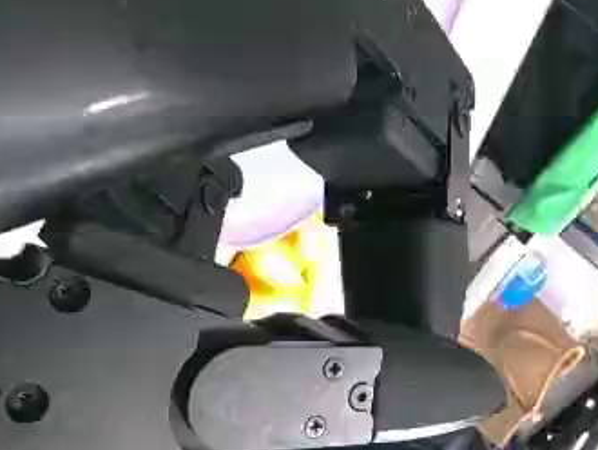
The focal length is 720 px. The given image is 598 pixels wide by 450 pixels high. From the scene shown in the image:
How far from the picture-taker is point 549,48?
901 millimetres

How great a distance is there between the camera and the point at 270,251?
17.35 inches

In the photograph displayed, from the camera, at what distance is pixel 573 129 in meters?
0.940

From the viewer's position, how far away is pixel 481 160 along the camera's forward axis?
41.69 inches

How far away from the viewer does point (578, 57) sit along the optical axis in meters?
0.884

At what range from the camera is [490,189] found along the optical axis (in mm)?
1076

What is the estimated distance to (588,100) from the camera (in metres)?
0.907

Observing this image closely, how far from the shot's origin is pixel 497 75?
0.688 metres

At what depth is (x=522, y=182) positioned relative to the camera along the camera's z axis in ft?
3.387
